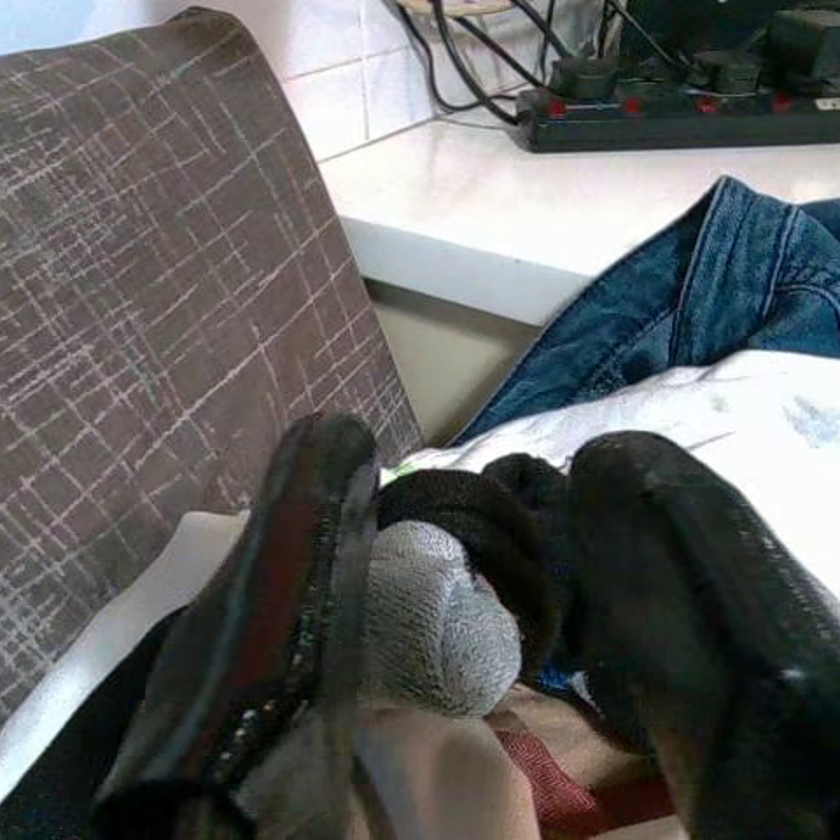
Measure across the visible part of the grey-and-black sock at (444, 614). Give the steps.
Actual size ≈ 2.5 cm
Edges: (437, 711), (451, 535)
Apparent size = √((451 - 437)² + (711 - 535)²) = 177 px
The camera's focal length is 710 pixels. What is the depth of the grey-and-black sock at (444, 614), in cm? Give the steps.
Depth = focal length · actual size / apparent size = 710 · 2.5 / 177 = 10.0 cm
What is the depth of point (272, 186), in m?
0.33
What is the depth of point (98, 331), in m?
0.27
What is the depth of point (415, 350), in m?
0.41
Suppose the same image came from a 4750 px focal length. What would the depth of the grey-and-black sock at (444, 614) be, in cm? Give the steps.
Depth = focal length · actual size / apparent size = 4750 · 2.5 / 177 = 67.1 cm
